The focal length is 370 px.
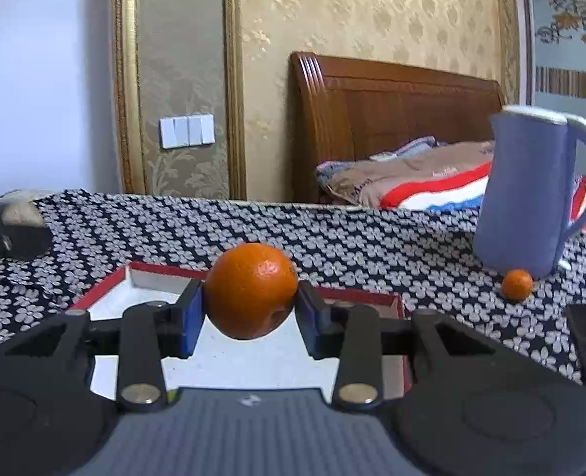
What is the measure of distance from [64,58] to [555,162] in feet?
3.963

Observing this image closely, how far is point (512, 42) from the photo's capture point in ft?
7.169

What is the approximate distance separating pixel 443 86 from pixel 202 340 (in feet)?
6.123

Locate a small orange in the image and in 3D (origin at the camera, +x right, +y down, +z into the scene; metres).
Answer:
(517, 284), at (0.286, 0.066, 0.407)

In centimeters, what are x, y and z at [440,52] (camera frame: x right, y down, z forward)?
(85.4, -99.5, 176.2)

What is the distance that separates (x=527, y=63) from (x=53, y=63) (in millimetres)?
3364

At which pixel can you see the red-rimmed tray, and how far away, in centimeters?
(161, 273), 41.4 centimeters

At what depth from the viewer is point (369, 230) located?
61.3 cm

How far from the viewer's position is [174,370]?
12.36 inches

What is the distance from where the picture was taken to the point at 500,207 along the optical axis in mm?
485

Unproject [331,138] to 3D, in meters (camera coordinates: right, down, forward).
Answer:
(0.143, -0.357, 1.310)

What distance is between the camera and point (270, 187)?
1372 millimetres

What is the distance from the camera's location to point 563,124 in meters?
0.389

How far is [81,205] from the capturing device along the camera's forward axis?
0.681 meters

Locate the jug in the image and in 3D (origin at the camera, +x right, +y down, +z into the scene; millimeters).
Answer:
(524, 201), at (330, -41, 449)

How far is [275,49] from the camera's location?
120.7cm

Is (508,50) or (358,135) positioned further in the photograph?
(508,50)

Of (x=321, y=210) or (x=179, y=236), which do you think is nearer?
(x=179, y=236)

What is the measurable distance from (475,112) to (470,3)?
0.740m
